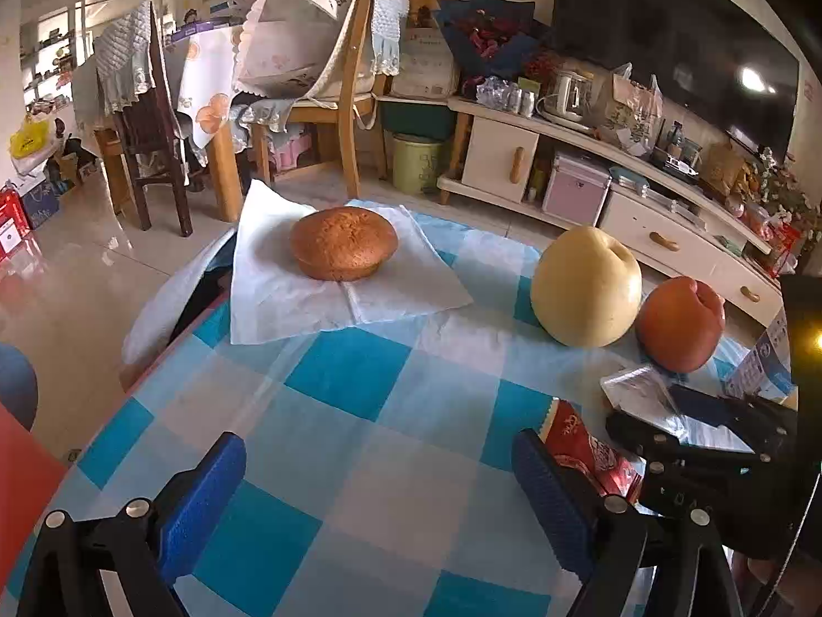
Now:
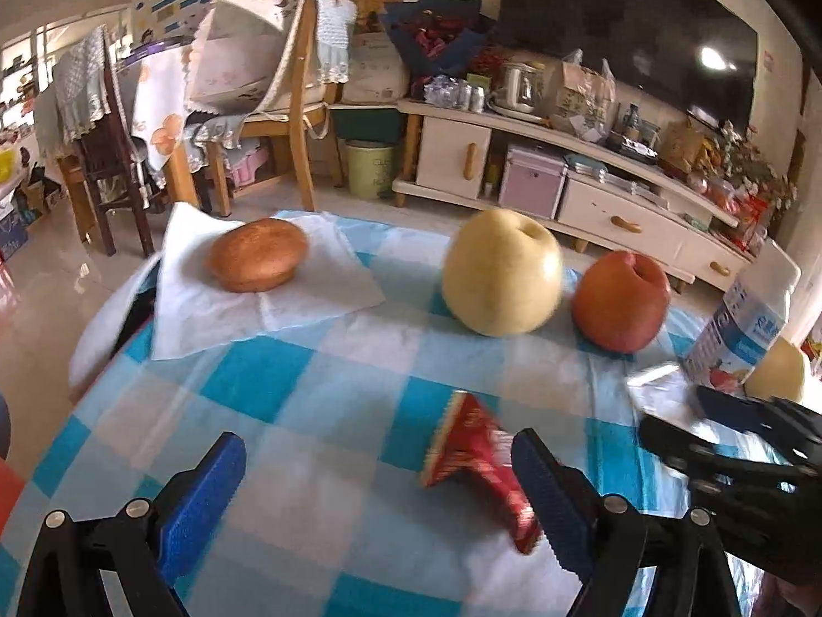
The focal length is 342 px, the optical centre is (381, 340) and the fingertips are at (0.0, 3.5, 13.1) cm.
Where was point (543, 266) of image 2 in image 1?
[629, 287]
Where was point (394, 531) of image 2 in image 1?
[495, 531]
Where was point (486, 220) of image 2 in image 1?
[581, 236]
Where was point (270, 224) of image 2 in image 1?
[356, 212]
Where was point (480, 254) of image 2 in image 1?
[573, 269]
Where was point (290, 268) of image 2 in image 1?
[379, 260]
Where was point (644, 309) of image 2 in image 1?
[703, 335]
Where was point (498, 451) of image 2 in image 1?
[596, 456]
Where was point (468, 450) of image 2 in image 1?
[570, 455]
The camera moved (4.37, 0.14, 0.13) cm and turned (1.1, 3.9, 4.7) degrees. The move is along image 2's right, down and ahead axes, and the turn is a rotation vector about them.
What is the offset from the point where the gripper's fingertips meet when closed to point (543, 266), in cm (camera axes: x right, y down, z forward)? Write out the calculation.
Same point in image 1: (629, 287)
Lens distortion: too large to triangulate
Depth by eye ~ 17.4 cm
Right of the camera ~ 9.1 cm
Down from the camera ~ -4.2 cm
Offset = (right, down, depth) - fingertips = (9.1, -4.2, 17.4) - (0.0, 3.5, 13.1) = (9.1, -7.7, 4.3) cm
Between the fingers? no
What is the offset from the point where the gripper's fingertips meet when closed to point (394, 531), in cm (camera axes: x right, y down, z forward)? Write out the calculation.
Same point in image 1: (495, 531)
Lens distortion: too large to triangulate
Depth by eye ~ 13.3 cm
Right of the camera ~ 0.6 cm
Down from the camera ~ 8.4 cm
Offset = (right, down, depth) - fingertips = (0.6, 8.4, 13.3) - (0.0, 3.5, 13.1) = (0.6, 4.9, 0.2) cm
Between the fingers? no
